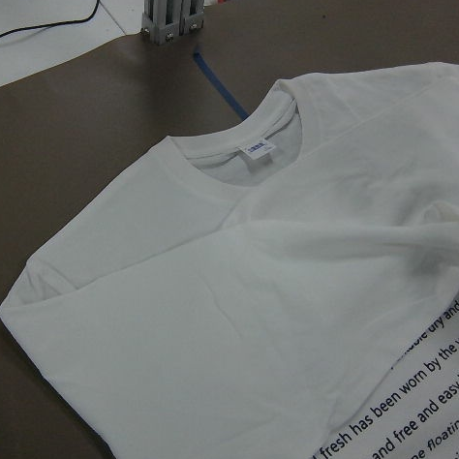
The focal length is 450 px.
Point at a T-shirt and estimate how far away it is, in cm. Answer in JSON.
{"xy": [222, 307], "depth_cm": 38.4}
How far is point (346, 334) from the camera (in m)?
0.383
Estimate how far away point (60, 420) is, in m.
0.338
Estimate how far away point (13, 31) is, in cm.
64.6
